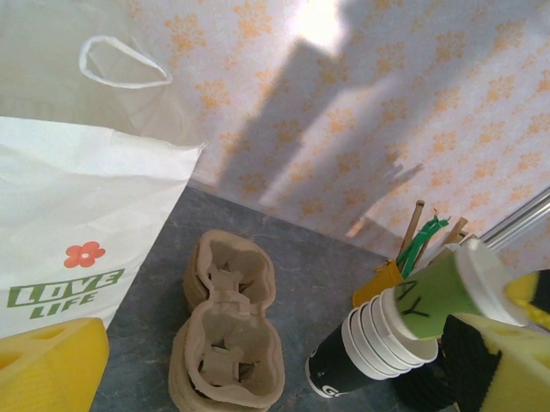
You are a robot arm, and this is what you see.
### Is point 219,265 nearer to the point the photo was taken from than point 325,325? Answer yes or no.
yes

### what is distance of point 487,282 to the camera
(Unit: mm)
roughly 305 millimetres

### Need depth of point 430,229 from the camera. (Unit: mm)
roughly 548 millimetres

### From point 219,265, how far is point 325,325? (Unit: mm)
roughly 213 millimetres

